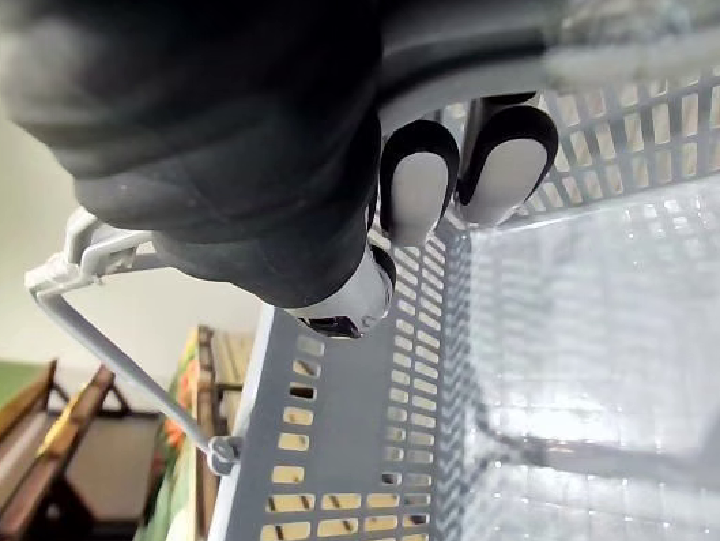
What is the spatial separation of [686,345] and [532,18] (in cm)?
26.9

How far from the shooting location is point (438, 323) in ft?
1.112

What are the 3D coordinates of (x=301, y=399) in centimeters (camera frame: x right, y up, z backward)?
(-3.2, -7.1, -22.2)

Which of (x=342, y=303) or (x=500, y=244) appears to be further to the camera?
(x=500, y=244)

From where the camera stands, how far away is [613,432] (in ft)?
0.860

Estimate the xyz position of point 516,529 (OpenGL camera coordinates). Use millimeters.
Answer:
(103, -171, -270)

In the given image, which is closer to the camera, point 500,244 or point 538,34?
point 538,34

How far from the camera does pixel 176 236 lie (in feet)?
0.216

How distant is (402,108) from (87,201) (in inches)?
2.18

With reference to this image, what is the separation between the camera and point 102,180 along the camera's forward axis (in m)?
0.055

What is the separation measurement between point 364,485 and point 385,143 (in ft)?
0.745

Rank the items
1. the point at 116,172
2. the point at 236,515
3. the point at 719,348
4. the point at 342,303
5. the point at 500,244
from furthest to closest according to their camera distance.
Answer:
the point at 500,244 > the point at 719,348 > the point at 236,515 > the point at 342,303 > the point at 116,172

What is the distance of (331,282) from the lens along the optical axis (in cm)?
8.6

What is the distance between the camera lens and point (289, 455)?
205mm

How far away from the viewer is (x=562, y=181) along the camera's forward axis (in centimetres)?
30.1

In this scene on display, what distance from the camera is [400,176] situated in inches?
3.78

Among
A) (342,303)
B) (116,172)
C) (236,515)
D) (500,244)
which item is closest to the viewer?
(116,172)

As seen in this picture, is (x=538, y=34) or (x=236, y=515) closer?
(x=538, y=34)

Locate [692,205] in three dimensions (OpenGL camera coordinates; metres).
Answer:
(0.215, 0.042, -0.279)

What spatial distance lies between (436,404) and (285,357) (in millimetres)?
155

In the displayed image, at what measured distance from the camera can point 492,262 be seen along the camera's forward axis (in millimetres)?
341

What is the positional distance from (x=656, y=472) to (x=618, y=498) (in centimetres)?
2.7

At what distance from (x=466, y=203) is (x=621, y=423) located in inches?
9.00
